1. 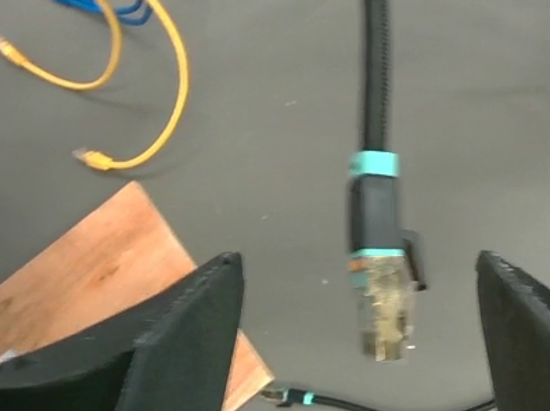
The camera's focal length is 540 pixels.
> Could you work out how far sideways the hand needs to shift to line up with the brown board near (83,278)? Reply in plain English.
For the fingers to line up with the brown board near (83,278), the hand should shift 24.6 centimeters left.
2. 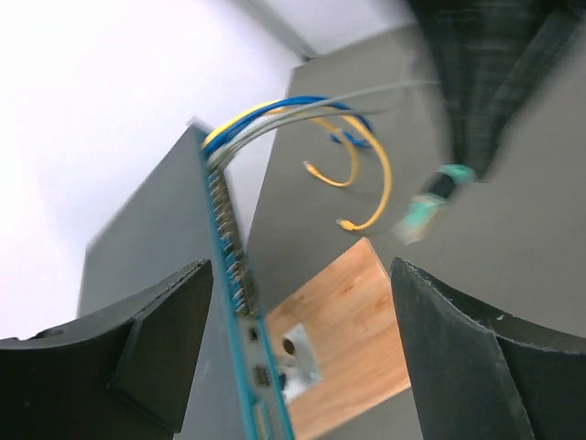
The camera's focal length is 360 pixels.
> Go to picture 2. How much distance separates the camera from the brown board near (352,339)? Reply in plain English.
Looking through the camera, the brown board near (352,339) is about 53.3 centimeters away.
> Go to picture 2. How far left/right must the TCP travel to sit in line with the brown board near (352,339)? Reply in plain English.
Relative to the jaws, the side-to-side position of the brown board near (352,339) is 8.0 centimeters right.
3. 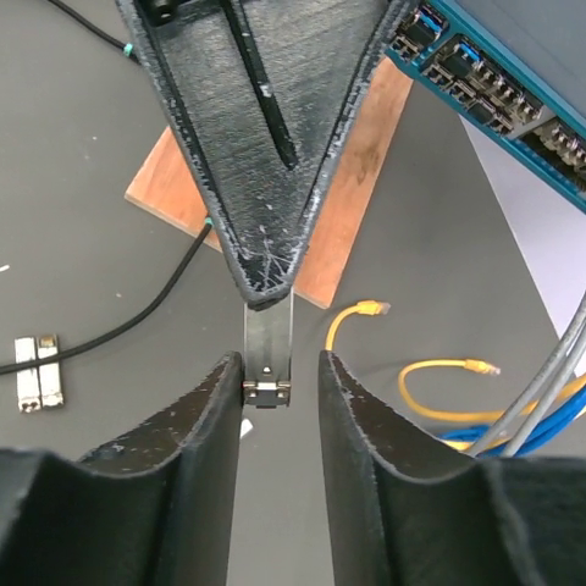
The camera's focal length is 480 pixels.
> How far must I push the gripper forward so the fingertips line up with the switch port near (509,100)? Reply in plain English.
The approach-axis offset between the TCP and the switch port near (509,100) is 14.1 centimeters.
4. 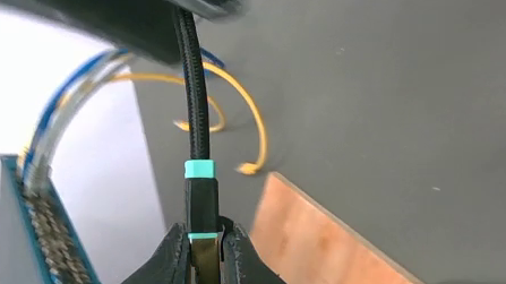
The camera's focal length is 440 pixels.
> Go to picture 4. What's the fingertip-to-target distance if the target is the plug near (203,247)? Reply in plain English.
From the fingertips, the distance to the plug near (203,247) comes to 2.4 centimeters.
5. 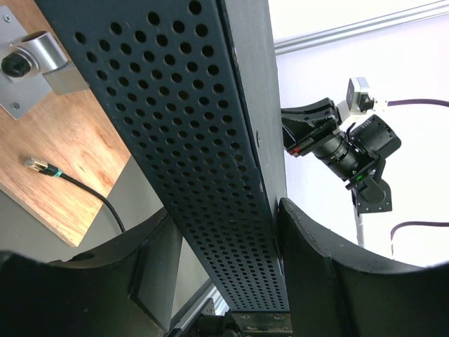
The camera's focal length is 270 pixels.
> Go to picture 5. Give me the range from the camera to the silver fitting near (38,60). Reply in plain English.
The depth of the silver fitting near (38,60) is 29.9 centimeters.
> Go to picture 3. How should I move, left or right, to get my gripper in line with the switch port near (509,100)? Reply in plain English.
Relative to the end effector, the switch port near (509,100) falls on the right.
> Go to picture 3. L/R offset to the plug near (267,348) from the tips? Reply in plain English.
Seen from the wrist camera, the plug near (267,348) is offset from the fingertips by 0.4 centimeters left.
